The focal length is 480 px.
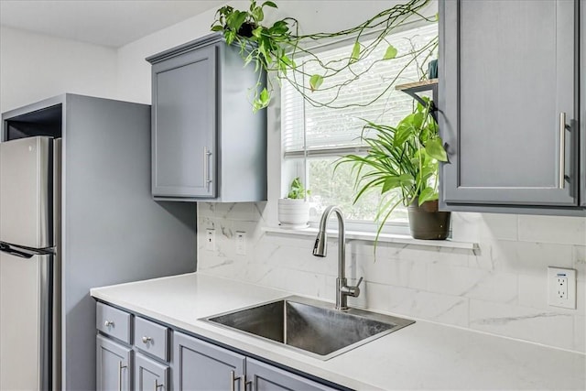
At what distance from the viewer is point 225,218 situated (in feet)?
8.98

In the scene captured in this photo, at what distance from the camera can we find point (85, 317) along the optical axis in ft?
8.00

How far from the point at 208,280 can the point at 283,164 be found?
79 centimetres

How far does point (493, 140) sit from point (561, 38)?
0.30 metres

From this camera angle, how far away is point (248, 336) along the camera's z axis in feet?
5.48

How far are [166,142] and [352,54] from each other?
1119mm

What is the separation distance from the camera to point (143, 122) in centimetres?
267

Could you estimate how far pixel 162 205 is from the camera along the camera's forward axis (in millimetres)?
2754

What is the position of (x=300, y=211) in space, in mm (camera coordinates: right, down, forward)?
(37, 79, 2285)

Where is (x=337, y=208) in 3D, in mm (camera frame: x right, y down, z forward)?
(181, 52, 1944)

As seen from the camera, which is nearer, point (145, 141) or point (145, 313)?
point (145, 313)

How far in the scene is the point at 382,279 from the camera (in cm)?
198

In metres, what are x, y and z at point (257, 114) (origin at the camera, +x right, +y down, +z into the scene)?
(-0.18, -0.42, 2.46)

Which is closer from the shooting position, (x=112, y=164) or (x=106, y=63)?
(x=112, y=164)

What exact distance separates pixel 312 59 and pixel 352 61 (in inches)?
9.5

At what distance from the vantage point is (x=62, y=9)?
282 cm

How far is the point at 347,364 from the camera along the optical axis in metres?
1.39

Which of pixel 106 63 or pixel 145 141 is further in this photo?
pixel 106 63

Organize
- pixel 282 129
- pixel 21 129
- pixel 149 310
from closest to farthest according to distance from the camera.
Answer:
pixel 149 310
pixel 282 129
pixel 21 129

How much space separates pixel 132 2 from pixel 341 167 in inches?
62.3

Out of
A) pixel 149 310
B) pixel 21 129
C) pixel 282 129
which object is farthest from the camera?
pixel 21 129

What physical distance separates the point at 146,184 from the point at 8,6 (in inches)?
52.2

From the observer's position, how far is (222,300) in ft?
7.16
